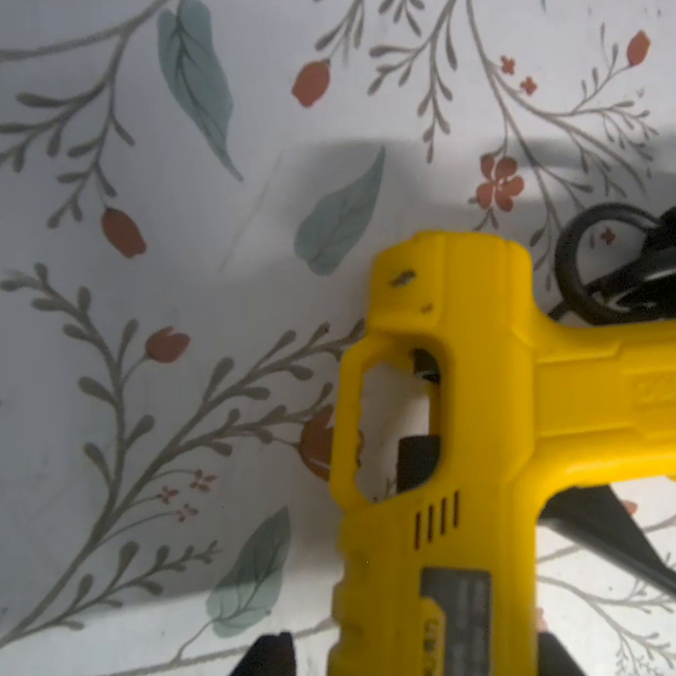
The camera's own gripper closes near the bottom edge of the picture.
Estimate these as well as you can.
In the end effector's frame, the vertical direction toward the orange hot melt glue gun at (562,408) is up.
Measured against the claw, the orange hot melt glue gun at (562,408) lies right.
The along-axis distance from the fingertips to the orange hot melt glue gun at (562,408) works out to 0.017 m.
